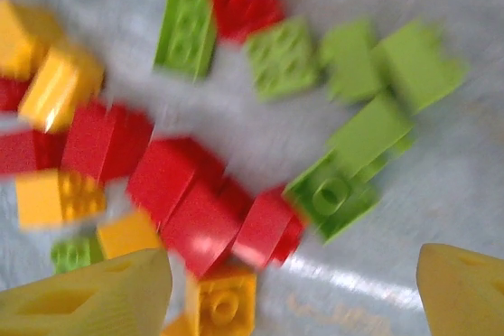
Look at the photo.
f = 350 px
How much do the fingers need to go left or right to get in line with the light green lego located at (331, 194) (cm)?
right: 1.8 cm

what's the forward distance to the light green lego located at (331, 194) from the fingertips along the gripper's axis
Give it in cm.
6.5 cm

